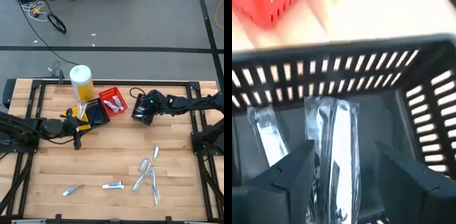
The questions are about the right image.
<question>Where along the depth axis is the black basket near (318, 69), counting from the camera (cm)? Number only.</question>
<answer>11.1</answer>
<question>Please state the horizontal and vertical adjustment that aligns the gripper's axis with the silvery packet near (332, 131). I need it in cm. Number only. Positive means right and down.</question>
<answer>(-0.7, 0.0)</answer>
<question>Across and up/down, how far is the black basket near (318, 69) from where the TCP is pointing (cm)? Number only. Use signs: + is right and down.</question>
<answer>(-1.6, -3.9)</answer>
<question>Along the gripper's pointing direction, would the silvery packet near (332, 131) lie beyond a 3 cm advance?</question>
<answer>No</answer>
